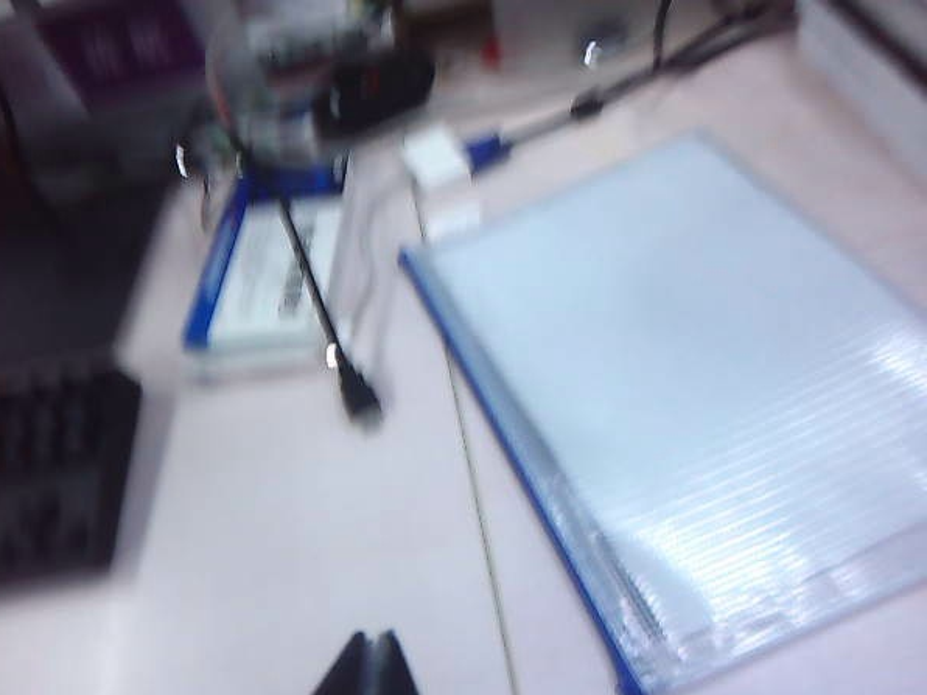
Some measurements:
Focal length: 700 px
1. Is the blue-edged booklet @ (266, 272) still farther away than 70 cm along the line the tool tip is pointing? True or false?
false
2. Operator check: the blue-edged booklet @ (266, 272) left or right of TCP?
left
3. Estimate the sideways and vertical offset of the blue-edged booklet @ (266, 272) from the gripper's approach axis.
11.5 cm left, then 9.4 cm down
